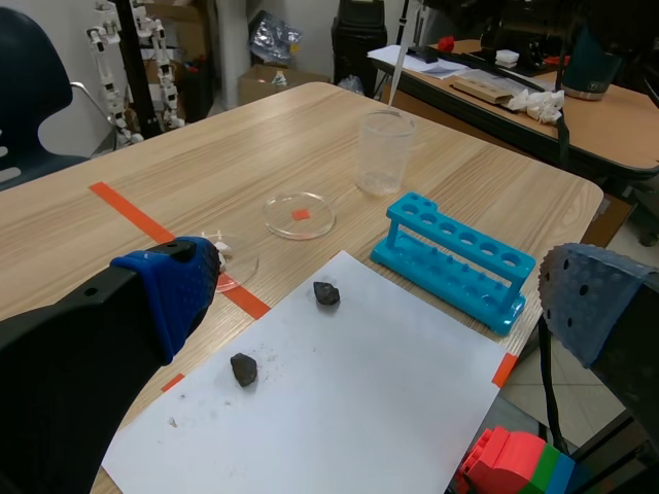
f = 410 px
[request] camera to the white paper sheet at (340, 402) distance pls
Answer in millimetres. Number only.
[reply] 341
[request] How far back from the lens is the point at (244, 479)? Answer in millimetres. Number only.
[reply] 292
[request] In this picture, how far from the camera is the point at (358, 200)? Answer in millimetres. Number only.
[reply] 568
